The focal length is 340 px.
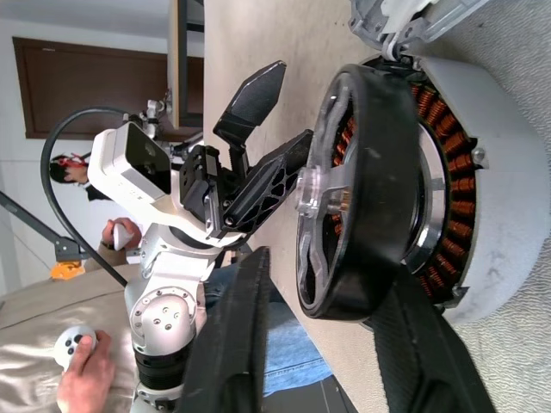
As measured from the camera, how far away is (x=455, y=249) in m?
0.09

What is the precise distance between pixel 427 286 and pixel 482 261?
0.058ft

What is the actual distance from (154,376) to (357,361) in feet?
0.60

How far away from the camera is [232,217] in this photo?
20.3 cm

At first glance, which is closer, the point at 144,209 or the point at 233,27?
the point at 144,209

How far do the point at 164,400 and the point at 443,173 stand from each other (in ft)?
0.98

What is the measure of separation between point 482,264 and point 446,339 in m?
0.03

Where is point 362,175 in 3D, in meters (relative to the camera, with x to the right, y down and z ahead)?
(0.018, -0.006, 0.069)

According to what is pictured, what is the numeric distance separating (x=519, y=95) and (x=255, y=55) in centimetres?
29.8

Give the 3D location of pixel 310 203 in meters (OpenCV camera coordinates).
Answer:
(0.013, -0.001, 0.117)

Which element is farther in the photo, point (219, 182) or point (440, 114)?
point (219, 182)

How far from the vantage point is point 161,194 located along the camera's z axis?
0.21m

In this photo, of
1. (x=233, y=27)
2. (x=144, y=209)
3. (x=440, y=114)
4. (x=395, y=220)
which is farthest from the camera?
(x=233, y=27)

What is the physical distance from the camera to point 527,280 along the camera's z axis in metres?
0.10

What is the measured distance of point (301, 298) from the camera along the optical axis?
0.10 m

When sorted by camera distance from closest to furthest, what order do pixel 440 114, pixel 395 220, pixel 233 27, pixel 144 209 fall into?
pixel 395 220, pixel 440 114, pixel 144 209, pixel 233 27

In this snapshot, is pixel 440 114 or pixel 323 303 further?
pixel 440 114

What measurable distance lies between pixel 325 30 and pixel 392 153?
17.1 cm

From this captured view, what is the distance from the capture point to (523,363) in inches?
4.35

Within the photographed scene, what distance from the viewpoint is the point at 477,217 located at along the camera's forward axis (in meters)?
0.09

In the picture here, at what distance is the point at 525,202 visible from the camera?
0.288 ft

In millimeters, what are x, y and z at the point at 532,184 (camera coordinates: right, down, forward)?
(69, -5, 89)

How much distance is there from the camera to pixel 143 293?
260 millimetres
